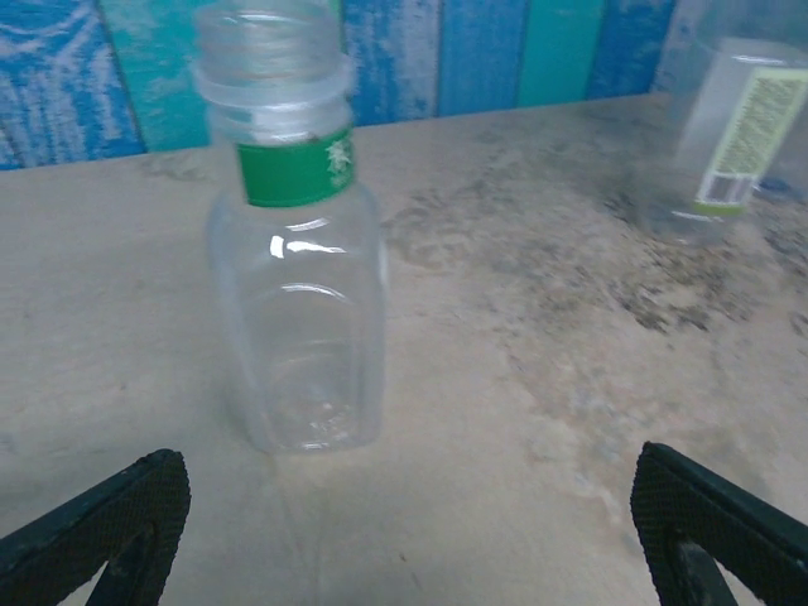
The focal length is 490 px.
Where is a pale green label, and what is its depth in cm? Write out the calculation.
Location: (301, 173)
Edges: (243, 179), (354, 162)
Size in pixels = √((354 − 243)² + (179 − 162)²) = 112 px
Actual size ≈ 3.2 cm
Depth = focal length × actual size / size in pixels = 490 × 3.2 / 112 = 14.0 cm
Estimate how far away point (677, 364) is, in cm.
25.3
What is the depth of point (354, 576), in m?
0.173
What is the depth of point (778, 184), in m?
0.381
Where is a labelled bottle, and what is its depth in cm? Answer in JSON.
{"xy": [296, 258], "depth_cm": 14.4}
